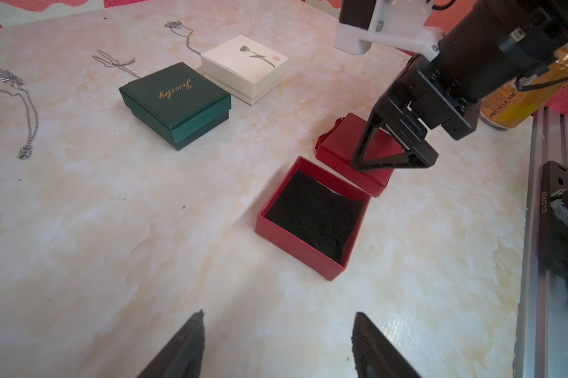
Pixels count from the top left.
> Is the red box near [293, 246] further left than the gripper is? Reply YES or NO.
NO
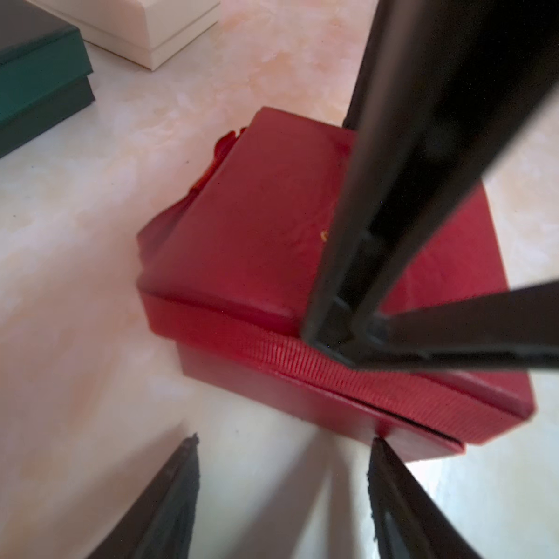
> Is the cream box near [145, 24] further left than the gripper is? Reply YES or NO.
YES
